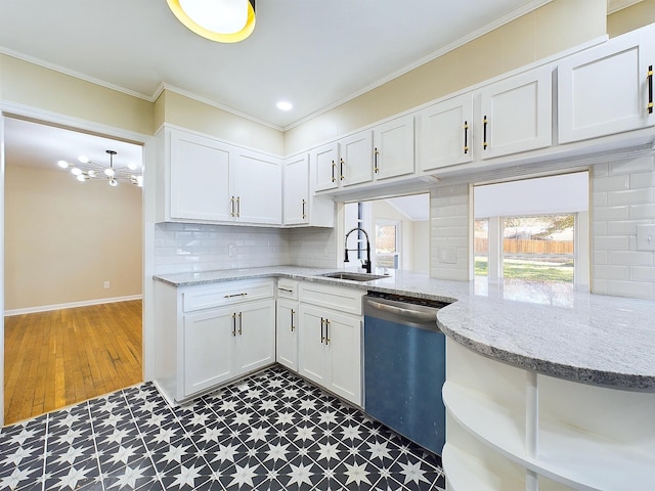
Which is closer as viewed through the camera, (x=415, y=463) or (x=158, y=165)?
(x=415, y=463)

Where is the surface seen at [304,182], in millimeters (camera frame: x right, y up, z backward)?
(-237, 648, -2852)

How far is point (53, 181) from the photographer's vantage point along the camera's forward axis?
16.1 feet

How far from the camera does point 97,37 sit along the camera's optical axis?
177 cm

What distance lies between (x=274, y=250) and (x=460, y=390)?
2659 mm

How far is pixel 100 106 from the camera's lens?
2.26 m

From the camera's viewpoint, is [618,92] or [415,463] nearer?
[618,92]

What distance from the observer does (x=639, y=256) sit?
1.41m

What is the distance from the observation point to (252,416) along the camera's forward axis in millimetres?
1966

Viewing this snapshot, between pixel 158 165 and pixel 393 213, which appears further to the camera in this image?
pixel 393 213

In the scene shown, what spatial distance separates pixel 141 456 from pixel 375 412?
1.42 meters

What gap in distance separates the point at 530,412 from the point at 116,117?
3.20m

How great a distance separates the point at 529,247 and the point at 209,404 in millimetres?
4405

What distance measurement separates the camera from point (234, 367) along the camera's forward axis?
2379 mm

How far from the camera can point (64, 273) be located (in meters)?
5.06

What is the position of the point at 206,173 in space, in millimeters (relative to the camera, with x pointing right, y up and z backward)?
(-1093, 650, -2496)

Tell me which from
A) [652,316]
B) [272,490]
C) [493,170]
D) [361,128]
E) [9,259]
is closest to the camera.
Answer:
[652,316]

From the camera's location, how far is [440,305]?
1.55m

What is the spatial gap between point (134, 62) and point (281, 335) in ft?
8.13

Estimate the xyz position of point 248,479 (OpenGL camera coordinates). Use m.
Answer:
(-0.42, -1.23, -1.45)

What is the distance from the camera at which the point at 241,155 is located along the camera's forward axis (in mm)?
2740

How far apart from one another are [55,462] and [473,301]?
2.45 m

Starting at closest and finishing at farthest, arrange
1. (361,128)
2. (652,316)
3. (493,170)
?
(652,316), (493,170), (361,128)
